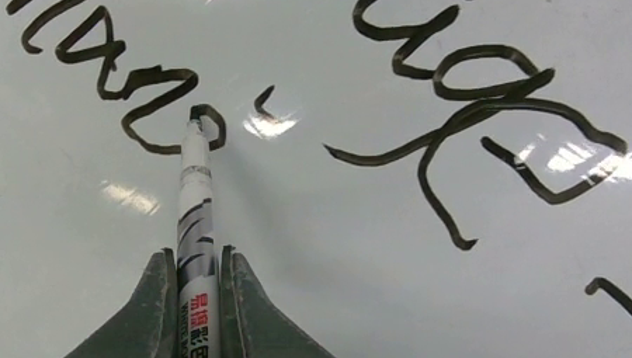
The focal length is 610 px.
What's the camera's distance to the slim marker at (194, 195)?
Somewhere near 151 millimetres.
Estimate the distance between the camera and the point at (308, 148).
About 185 millimetres from the camera.
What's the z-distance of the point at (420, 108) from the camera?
That's 178 millimetres.
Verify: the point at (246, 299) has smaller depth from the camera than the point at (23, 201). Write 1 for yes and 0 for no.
1
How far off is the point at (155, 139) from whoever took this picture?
Looks like 192 millimetres.
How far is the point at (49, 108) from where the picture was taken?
Roughly 194 millimetres.
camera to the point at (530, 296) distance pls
Estimated at 187 millimetres.
